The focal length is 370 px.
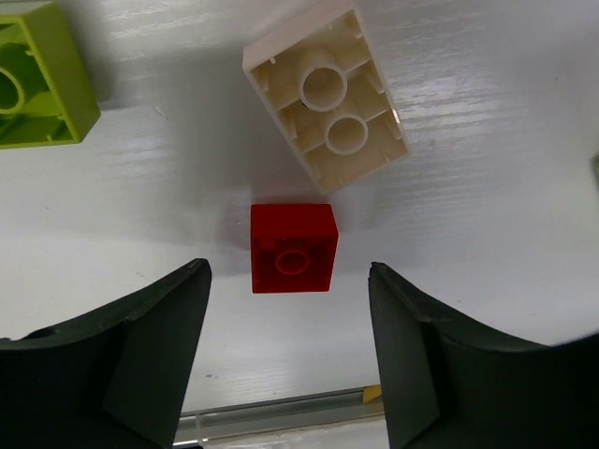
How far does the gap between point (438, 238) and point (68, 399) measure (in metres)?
0.15

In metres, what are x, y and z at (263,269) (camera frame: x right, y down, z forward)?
(-0.014, 0.016, 0.142)

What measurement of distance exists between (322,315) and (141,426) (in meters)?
0.12

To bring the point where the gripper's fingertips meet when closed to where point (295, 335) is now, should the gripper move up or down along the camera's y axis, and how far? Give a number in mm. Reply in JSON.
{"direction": "down", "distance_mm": 45}

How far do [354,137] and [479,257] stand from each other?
4.30 inches

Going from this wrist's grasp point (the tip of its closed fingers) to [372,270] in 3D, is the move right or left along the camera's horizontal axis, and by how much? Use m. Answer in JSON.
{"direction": "right", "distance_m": 0.034}

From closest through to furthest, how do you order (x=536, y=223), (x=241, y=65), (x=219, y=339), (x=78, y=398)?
(x=78, y=398)
(x=241, y=65)
(x=536, y=223)
(x=219, y=339)

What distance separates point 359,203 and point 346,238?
0.02 m

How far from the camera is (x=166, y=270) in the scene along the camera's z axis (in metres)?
0.17

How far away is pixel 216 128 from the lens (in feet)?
0.41

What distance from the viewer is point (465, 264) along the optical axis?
0.18 metres

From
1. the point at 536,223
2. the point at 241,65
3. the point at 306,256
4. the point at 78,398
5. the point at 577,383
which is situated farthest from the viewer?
the point at 536,223

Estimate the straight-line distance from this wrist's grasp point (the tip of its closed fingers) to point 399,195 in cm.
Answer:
5.6

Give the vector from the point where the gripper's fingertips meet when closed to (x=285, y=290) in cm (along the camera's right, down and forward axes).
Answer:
(0.1, 0.9, 0.0)

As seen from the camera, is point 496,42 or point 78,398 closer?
point 78,398

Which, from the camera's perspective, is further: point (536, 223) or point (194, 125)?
point (536, 223)

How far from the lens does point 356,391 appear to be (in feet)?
0.89

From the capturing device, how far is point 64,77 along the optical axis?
3.74 inches

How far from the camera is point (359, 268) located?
179 mm

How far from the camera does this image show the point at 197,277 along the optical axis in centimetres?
12.9

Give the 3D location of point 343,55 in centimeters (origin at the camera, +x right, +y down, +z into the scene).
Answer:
(1.1, -4.5, 9.6)

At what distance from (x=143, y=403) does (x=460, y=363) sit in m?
0.07

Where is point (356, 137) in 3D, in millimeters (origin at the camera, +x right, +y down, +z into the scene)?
(17, -28, 111)

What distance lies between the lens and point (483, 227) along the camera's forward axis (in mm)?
168

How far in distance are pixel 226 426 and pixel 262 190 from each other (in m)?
0.22

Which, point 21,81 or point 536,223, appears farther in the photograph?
point 536,223

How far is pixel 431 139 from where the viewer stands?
0.447ft
